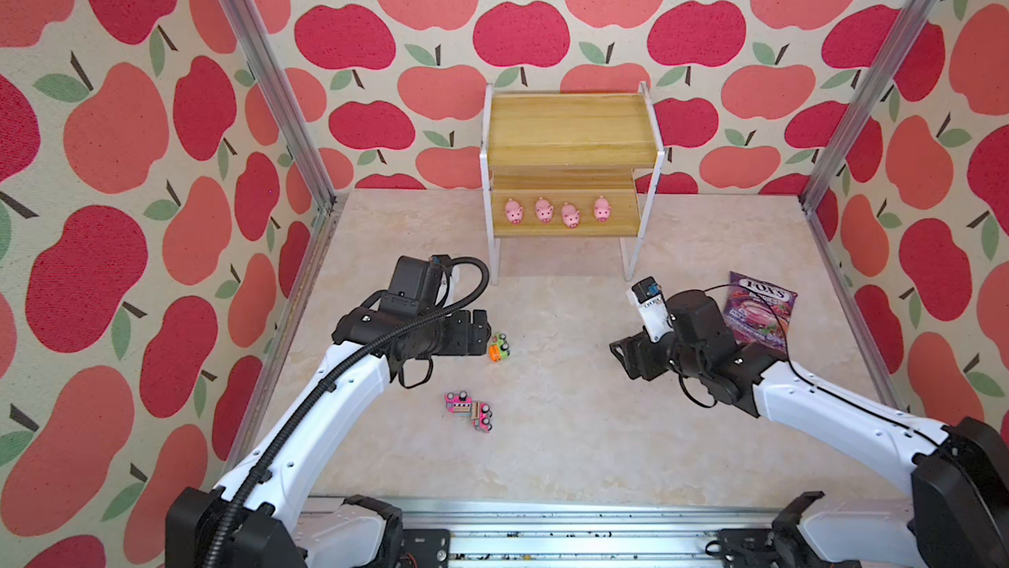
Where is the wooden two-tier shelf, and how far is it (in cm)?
(575, 163), 82.3 cm
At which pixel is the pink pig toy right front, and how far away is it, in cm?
(543, 209), 95.9 cm
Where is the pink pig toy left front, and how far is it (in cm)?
(513, 211), 95.8 cm
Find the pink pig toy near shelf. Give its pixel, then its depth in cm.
(602, 208), 96.3 cm
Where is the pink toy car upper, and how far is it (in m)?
(460, 404), 0.882 m
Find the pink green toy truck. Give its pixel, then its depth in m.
(481, 412), 0.874 m
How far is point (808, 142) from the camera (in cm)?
115.3
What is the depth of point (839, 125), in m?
1.105
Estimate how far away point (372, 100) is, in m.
1.076
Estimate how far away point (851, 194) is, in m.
1.120
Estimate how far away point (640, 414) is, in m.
0.899
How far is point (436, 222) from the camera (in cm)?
119.3
